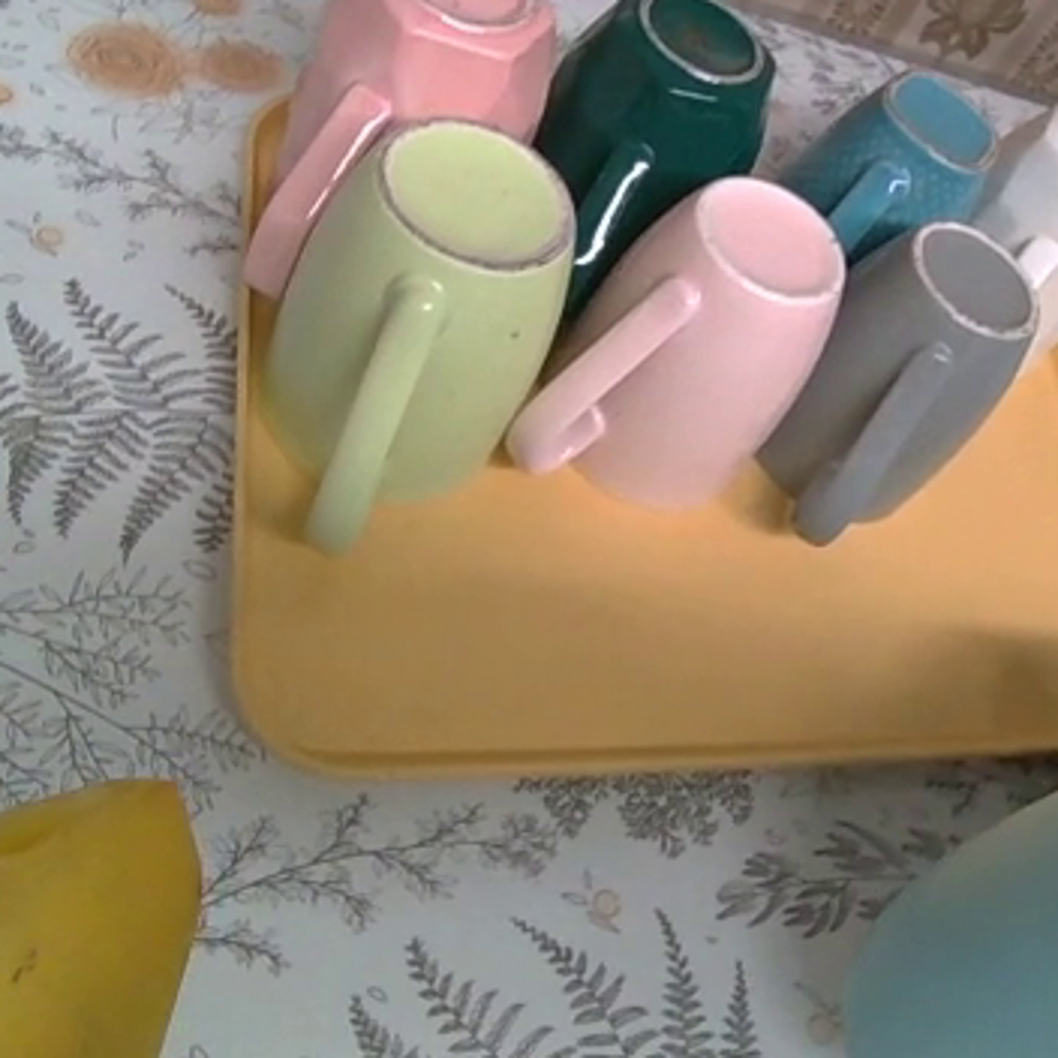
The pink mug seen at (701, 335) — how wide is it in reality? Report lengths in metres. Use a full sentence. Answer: The physical width of the pink mug seen at (701, 335) comes out to 0.072 m.
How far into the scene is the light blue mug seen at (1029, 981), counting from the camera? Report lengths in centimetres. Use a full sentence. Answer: The range from the camera to the light blue mug seen at (1029, 981) is 24.4 cm.
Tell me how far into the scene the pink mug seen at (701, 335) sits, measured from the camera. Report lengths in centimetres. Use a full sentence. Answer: The pink mug seen at (701, 335) is at a depth of 35.9 cm.
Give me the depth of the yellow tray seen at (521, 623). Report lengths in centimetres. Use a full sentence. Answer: Seen from the camera, the yellow tray seen at (521, 623) lies at a depth of 37.0 cm.
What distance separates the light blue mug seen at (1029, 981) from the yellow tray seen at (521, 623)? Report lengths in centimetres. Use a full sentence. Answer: The light blue mug seen at (1029, 981) and the yellow tray seen at (521, 623) are 18.3 cm apart.
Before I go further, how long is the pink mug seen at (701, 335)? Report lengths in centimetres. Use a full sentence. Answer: Physically, the pink mug seen at (701, 335) is about 11.8 cm in length.
